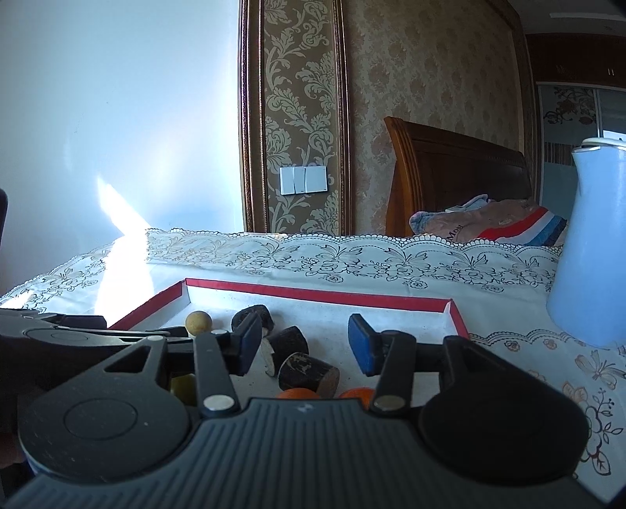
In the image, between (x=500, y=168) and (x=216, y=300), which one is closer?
(x=216, y=300)

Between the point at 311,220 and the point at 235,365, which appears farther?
the point at 311,220

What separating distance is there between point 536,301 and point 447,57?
1.602m

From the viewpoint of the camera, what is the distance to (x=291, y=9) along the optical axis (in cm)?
76.9

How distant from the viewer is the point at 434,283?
384 millimetres

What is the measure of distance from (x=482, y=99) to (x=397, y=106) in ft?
3.110

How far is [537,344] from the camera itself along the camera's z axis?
0.725 ft

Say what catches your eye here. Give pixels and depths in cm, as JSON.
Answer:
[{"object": "bedding", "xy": [489, 223], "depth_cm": 103.4}]

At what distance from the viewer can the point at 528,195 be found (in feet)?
6.283

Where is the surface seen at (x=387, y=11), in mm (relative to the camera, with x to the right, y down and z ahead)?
(401, -1125, 1007)

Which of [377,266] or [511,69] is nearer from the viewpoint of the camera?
[377,266]

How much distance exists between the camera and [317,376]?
0.606 feet

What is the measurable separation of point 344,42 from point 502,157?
1.470m

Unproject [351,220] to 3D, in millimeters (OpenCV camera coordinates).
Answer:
(185, -107, 1130)

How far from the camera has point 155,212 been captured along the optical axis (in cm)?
82.4

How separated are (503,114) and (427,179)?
1.404 metres

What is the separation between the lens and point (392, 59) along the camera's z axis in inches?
42.70

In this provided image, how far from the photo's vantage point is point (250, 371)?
23.4 centimetres
